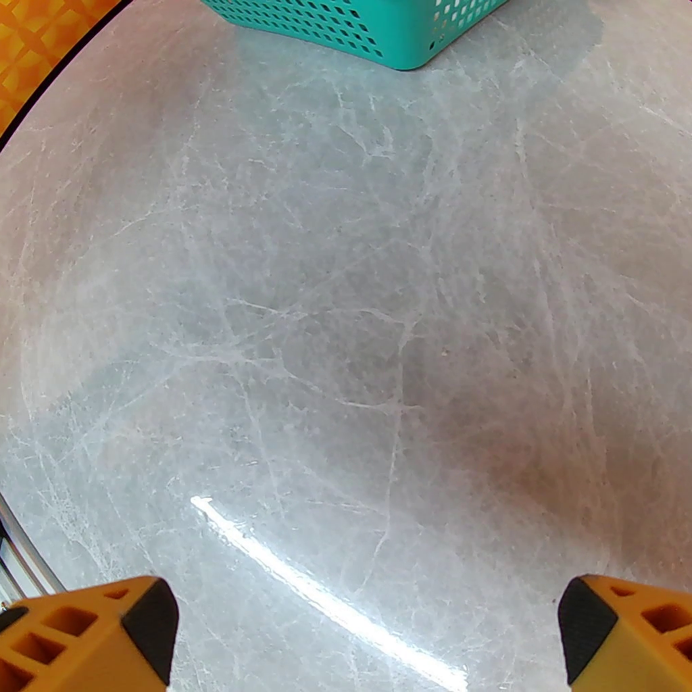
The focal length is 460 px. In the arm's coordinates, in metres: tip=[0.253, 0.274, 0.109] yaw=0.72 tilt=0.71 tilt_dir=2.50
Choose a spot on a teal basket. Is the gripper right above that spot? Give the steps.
Teal basket: at (399, 34)
Spot straight below the gripper: (405, 532)
Gap right in the image ≈ 0.012 m
Gap up in the image ≈ 0.244 m
Image right, in the arm's axes = (cos(yaw), sin(yaw)) = (cos(0.72), sin(0.72)) = (0.752, 0.659)
Image up, in the arm's axes = (-sin(yaw), cos(yaw)) = (-0.659, 0.752)
Move = gap right * image right + gap up * image up = 0.012 * (0.752, 0.659) + 0.244 * (-0.659, 0.752) = (-0.152, 0.191) m
Target = tip + move = (0.253, 0.274) + (-0.152, 0.191) = (0.101, 0.465) m
Distance to move = sqrt((-0.152)^2 + 0.191^2) = 0.244 m
Lined up (within 0.02 m)? 0.244 >= 0.02, so no
